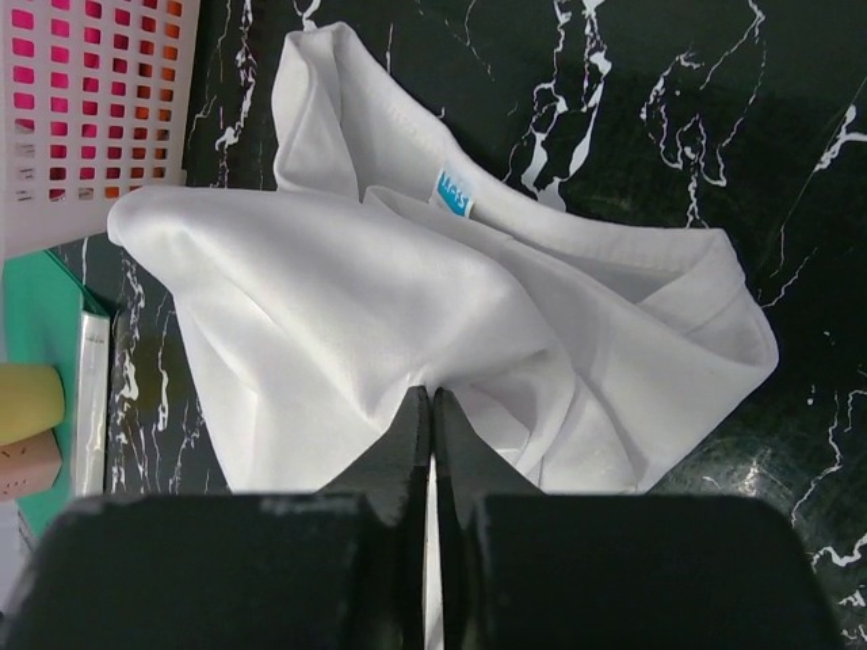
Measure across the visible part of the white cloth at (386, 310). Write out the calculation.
Actual size: about 19.5 cm
Opposite edges: (161, 187), (671, 466)
Apparent size = sqrt((671 - 161)^2 + (466 - 187)^2) = 581 px
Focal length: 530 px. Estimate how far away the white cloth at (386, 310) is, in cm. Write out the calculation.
Depth = focal length * actual size / apparent size = 530 * 19.5 / 581 = 17.8 cm
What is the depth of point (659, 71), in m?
0.154
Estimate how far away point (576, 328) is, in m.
0.167
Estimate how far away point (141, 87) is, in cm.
26.6
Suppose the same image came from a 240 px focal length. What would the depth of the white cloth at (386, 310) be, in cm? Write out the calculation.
Depth = focal length * actual size / apparent size = 240 * 19.5 / 581 = 8.1 cm
